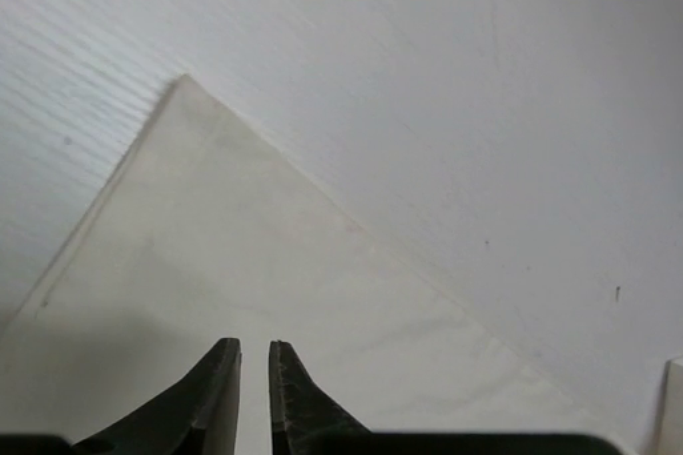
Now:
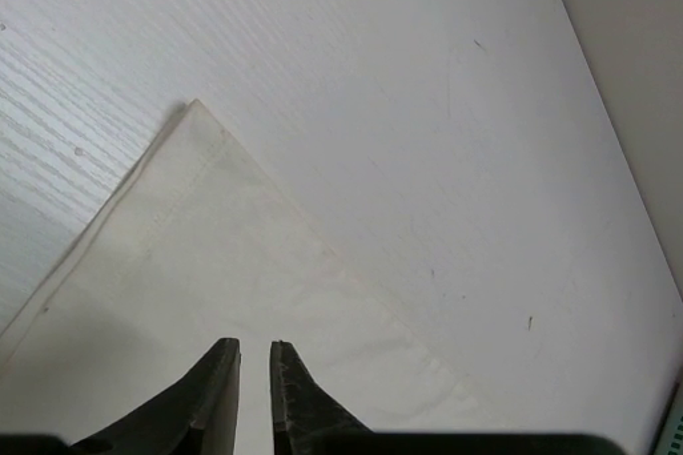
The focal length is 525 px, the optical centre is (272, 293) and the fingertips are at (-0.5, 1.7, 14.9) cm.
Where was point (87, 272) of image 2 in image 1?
[86, 264]
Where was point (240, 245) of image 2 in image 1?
[250, 226]
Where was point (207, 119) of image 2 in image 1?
[198, 95]
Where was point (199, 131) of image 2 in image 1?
[191, 108]
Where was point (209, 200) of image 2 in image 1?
[212, 181]
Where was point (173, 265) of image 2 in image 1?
[178, 252]
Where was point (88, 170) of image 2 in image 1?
[79, 160]
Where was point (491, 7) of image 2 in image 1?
out of view
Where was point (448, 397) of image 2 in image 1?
[513, 380]
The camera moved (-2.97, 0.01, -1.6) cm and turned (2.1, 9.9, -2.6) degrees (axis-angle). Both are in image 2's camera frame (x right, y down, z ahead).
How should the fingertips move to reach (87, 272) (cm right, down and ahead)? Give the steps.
Same point in image 1: (86, 264)
Lens distortion: small
With the camera's turn undone = (86, 264) rotated by (-2.1, -9.9, 2.6) degrees = (-22, 270)
Shift in x = -22 - 87 = -109 px
Pixels from centre = -22 - 272 = -294 px
Depth = (focal length × move right - pixels from centre × move ahead) / shift = (525 × (-2.97) - (-294) × (-1.6)) / (-109) = (-1559.25 - 470.4) / (-109) = -2029.65 / (-109) = 18.6 cm
Right of the camera = (x - centre x) × depth / focal length = (87 - 272) × 18.6 / 525 = -6.6 cm
Down from the camera = (y - centre y) × depth / focal length = (272 - 293) × 18.6 / 525 = -0.7 cm
From the fingertips = (right, down, depth) - fingertips = (-6.6, -0.7, 18.6) - (-0.5, 1.7, 14.9) = (-6.1, -2.4, 3.7) cm
Between the fingers? no
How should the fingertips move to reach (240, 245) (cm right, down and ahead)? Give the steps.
Same point in image 1: (250, 226)
Lens distortion: small
With the camera's turn undone = (250, 226) rotated by (-2.1, -9.9, 2.6) degrees = (161, 241)
Shift in x = 161 - 240 = -79 px
Pixels from centre = 161 - 272 = -111 px
Depth = (focal length × move right - pixels from centre × move ahead) / shift = (525 × (-2.97) - (-111) × (-1.6)) / (-79) = (-1559.25 - 177.6) / (-79) = -1736.85 / (-79) = 22.0 cm
Right of the camera = (x - centre x) × depth / focal length = (240 - 272) × 22.0 / 525 = -1.3 cm
Down from the camera = (y - centre y) × depth / focal length = (245 - 293) × 22.0 / 525 = -2.0 cm
From the fingertips = (right, down, depth) - fingertips = (-1.3, -2.0, 22.0) - (-0.5, 1.7, 14.9) = (-0.8, -3.7, 7.1) cm
Between the fingers? no
